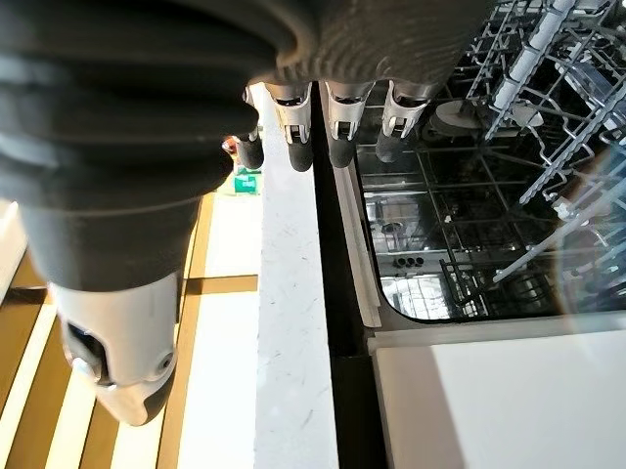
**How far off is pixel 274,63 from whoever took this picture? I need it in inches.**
2.3 inches

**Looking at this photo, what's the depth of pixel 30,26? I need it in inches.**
1.5 inches

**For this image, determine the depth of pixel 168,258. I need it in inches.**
2.6 inches

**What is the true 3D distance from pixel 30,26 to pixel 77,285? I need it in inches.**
1.7 inches

